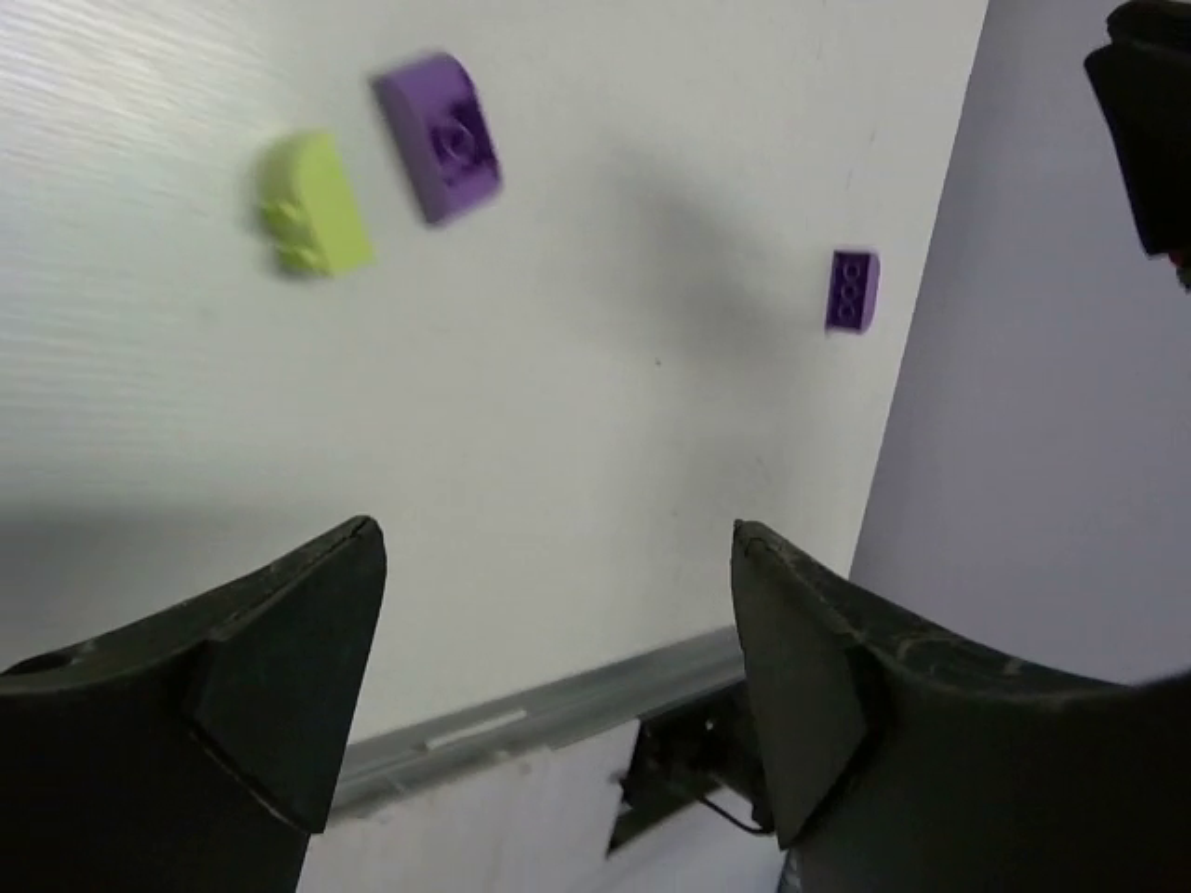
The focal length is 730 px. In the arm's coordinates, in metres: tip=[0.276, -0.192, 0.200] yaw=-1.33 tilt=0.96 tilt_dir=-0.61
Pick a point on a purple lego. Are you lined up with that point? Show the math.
Purple lego: pixel (428, 97)
Where the gripper would land, going straight down: (204, 393)
Offset right in the picture ≈ 0.091 m
Offset up in the picture ≈ 0.107 m
Picture right, in the arm's axes = (cos(yaw), sin(yaw)) = (cos(-1.33), sin(-1.33)) = (0.238, -0.971)
Picture up, in the arm's axes = (-sin(yaw), cos(yaw)) = (0.971, 0.238)
Move = offset right · picture right + offset up · picture up = 0.091 · (0.238, -0.971) + 0.107 · (0.971, 0.238) = (0.126, -0.063) m
New position = tip + move = (0.276, -0.192) + (0.126, -0.063) = (0.402, -0.255) m
Distance to move = √(0.126² + (-0.063)²) = 0.141 m
Lined up (within 0.02 m)? 0.141 ≥ 0.02, so no
